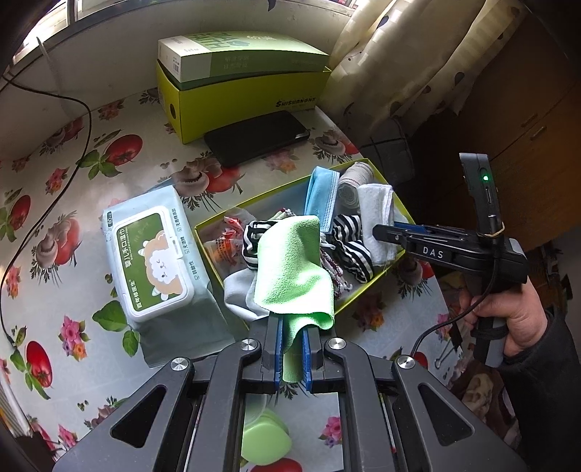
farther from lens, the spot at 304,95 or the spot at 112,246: spot at 304,95
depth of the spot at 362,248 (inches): 10.2
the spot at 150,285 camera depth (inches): 6.1
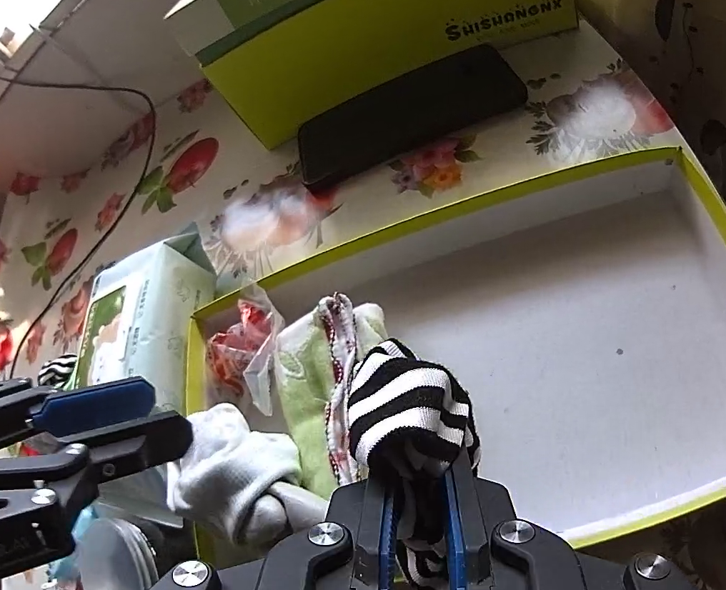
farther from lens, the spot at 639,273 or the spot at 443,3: spot at 443,3
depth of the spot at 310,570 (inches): 2.6
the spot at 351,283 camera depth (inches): 9.3
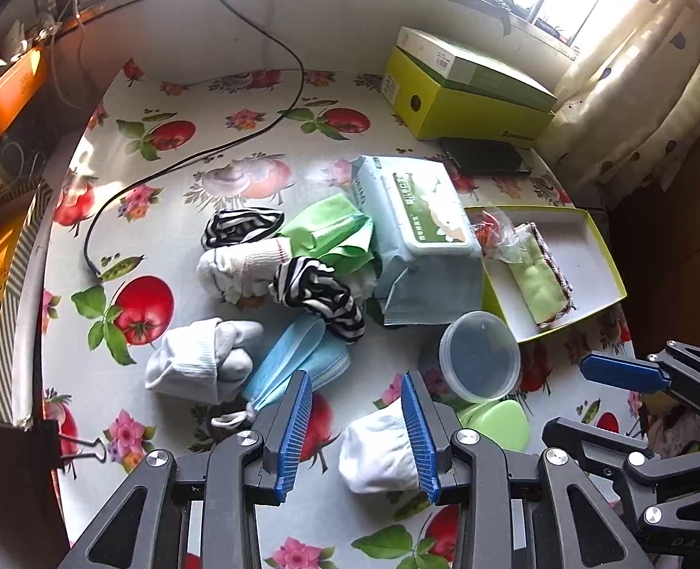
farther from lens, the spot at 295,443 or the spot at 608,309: spot at 608,309
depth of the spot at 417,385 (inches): 4.2
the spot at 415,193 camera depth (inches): 10.0
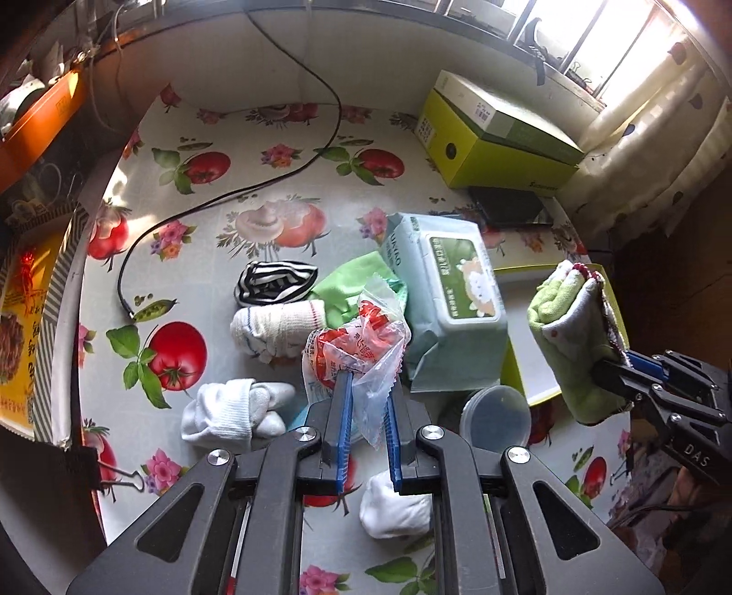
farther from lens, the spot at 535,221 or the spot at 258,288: spot at 535,221
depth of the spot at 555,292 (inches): 5.1
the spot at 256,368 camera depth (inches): 9.2
